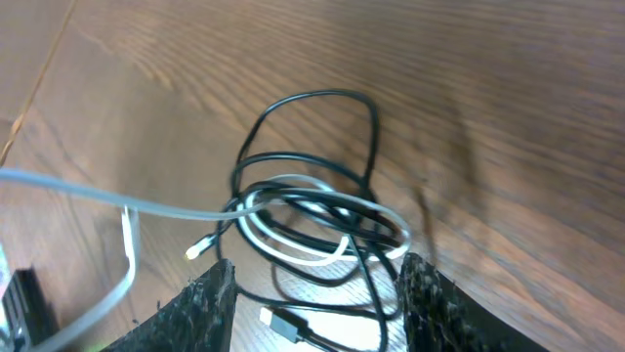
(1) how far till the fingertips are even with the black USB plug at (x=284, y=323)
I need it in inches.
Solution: Roughly 4 in ahead of the tips.
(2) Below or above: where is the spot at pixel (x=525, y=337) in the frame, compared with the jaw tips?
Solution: The spot at pixel (x=525, y=337) appears below the jaw tips in the frame.
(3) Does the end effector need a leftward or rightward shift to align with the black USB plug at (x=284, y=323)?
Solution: That's left.
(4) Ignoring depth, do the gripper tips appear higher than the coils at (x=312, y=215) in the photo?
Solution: No.
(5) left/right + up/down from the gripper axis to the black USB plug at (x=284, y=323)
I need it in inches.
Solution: It's 1 in to the left and 6 in down in the gripper's frame.
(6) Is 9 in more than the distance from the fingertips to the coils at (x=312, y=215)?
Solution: Yes.
